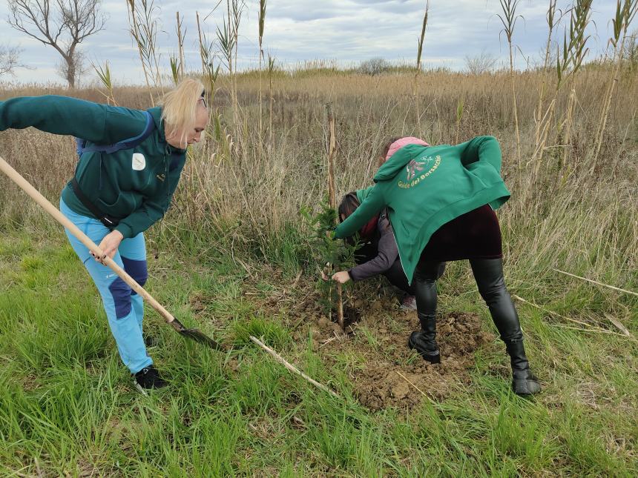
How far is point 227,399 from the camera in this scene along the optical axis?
81.4 inches

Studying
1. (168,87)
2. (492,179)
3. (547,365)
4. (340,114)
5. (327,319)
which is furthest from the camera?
(340,114)

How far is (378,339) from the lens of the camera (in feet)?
8.57

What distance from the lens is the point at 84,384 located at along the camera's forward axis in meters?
2.13

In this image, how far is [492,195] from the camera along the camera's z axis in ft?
6.03

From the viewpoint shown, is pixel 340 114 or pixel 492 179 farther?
pixel 340 114

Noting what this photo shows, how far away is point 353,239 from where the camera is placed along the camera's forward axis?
8.84 feet

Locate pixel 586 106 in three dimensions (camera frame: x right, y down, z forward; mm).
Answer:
(4051, -2011, 5969)

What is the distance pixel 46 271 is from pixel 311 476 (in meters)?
2.99

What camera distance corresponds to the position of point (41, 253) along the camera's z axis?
3.89 meters

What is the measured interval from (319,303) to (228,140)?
2646 mm

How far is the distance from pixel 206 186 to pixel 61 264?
145 centimetres

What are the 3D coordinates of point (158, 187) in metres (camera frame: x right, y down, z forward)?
(-0.83, -0.26, 2.03)

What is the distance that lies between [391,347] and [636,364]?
143 cm

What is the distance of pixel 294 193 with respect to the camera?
161 inches

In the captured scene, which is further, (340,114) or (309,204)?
(340,114)

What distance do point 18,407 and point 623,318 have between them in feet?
12.1

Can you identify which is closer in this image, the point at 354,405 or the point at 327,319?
the point at 354,405

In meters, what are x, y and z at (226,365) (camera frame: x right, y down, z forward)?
(-0.54, 0.74, 2.31)

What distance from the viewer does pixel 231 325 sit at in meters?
2.72

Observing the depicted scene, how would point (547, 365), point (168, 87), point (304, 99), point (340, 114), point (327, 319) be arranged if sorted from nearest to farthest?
point (547, 365)
point (327, 319)
point (168, 87)
point (340, 114)
point (304, 99)

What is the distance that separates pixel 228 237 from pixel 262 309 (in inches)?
39.6

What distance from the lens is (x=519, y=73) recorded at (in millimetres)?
8734
